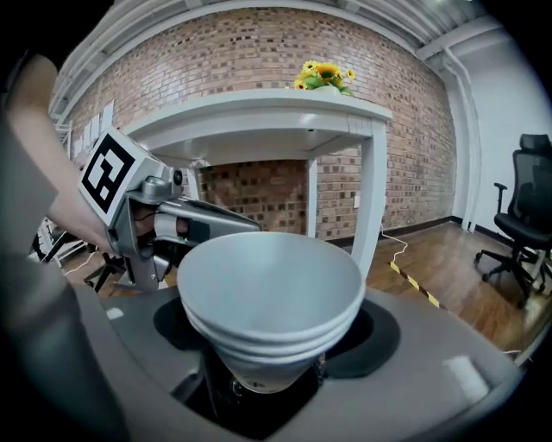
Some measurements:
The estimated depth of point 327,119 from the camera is 22.7 centimeters.
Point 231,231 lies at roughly 11.1 centimeters from the camera.
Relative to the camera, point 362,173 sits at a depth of 29.4 centimeters.
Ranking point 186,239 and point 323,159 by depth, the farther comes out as point 323,159.
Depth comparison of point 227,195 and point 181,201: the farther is point 227,195.
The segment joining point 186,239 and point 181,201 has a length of 4.4 centimeters.
